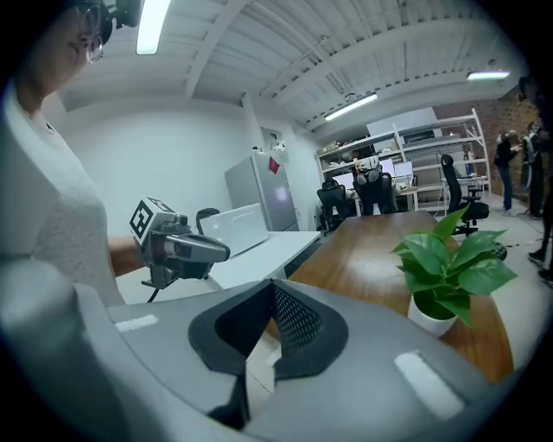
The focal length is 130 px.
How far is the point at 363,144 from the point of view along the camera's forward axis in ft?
8.153

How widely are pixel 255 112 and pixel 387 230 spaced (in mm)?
2308

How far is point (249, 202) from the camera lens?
4.485 ft

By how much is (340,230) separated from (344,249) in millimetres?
257

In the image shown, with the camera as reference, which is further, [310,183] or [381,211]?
[310,183]

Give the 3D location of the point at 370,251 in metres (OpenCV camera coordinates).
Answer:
(0.384, 0.132, 0.452)

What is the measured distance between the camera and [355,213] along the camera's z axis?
7.973ft

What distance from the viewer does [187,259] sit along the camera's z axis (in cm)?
19.1

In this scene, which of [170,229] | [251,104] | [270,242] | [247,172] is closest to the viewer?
[170,229]

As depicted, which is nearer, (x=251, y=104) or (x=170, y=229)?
(x=170, y=229)

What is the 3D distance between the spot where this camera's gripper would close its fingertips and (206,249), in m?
0.138

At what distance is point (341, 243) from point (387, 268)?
285 millimetres

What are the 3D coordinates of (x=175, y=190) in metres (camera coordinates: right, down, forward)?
(-1.071, -0.311, 1.212)

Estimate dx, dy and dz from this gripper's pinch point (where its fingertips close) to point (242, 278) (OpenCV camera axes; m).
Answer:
(-0.120, 0.180, 0.375)

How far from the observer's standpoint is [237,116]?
70.18 inches

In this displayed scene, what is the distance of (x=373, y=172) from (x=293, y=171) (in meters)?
1.297

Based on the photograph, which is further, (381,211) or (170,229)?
(381,211)

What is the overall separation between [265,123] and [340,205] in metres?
1.895

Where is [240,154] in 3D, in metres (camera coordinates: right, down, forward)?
(-0.502, -0.960, 1.792)

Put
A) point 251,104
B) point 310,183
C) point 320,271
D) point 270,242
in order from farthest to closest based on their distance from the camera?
point 310,183 > point 251,104 > point 270,242 > point 320,271

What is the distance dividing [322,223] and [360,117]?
2.885 m

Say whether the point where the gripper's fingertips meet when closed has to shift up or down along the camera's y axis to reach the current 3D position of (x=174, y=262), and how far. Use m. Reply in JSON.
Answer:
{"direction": "down", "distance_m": 0.029}

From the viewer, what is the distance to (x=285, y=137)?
218.0cm

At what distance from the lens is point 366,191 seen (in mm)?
1483

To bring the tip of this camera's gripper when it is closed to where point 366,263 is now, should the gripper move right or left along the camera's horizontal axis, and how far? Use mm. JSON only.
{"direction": "right", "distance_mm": 329}

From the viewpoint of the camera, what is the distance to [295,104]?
89.97 inches

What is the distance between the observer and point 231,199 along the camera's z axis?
1.579 m
